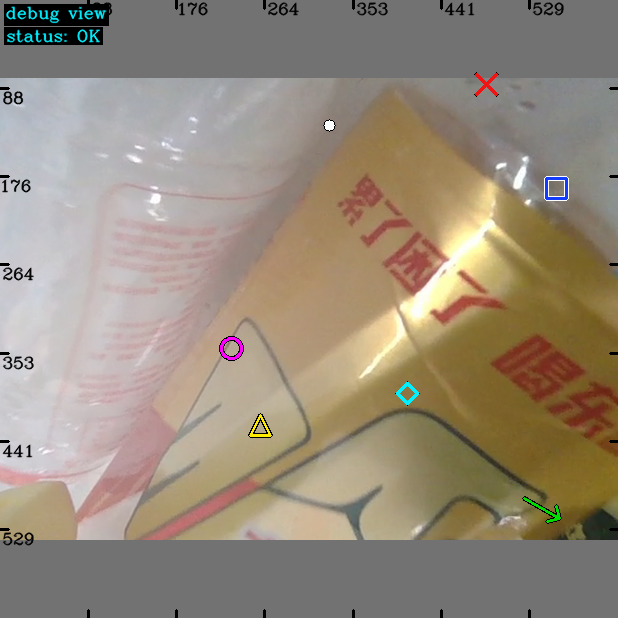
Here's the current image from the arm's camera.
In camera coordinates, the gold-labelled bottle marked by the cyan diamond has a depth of 0.07 metres.
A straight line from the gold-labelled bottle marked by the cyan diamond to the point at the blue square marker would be 0.06 metres long.
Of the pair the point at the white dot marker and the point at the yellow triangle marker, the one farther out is the point at the white dot marker.
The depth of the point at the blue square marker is 0.10 metres.
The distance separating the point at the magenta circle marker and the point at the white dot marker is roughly 0.06 metres.
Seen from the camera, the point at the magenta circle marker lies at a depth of 0.08 metres.
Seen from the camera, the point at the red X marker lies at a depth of 0.09 metres.
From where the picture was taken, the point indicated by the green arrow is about 0.07 metres away.
